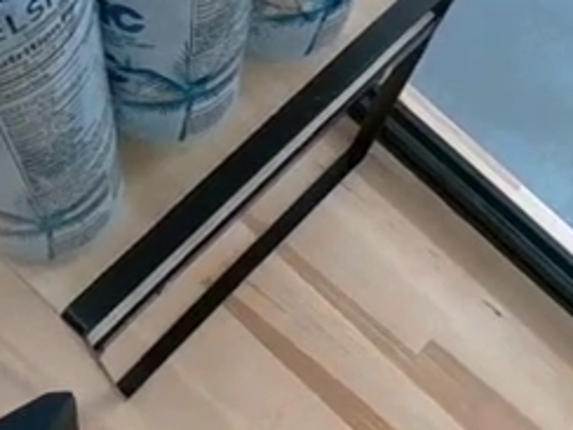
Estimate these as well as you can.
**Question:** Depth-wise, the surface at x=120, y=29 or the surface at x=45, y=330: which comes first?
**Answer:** The surface at x=120, y=29

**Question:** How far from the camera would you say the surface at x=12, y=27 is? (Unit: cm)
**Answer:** 14.6 centimetres

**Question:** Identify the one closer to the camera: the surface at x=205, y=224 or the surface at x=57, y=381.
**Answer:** The surface at x=205, y=224

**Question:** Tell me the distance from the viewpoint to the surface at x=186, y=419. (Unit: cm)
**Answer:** 40.0 centimetres

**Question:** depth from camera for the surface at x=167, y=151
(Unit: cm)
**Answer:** 28.5 centimetres

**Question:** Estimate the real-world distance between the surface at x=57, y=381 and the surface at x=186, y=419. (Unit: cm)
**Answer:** 7.2 centimetres

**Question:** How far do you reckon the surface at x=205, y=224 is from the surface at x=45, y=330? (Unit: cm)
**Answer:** 19.5 centimetres

